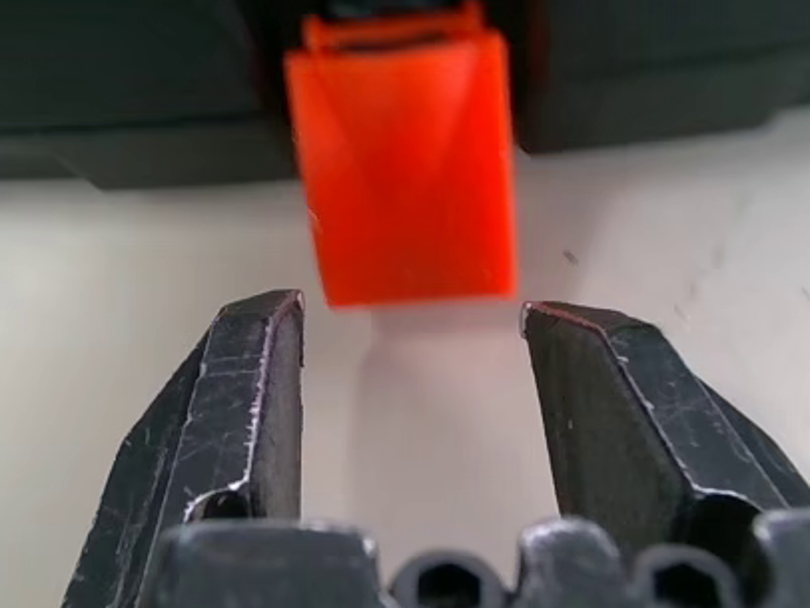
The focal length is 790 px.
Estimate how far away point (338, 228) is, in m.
0.11
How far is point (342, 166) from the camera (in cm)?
10.2
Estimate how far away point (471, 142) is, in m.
0.10
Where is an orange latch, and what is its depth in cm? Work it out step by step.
Position in the image: (400, 100)
Edge pixels: (393, 16), (414, 300)
Size in the image = sqrt((414 - 393)**2 + (300 - 16)**2) = 285 px
True size ~ 3.7 cm
Depth = focal length * true size / size in the image = 790 * 3.7 / 285 = 10.3 cm
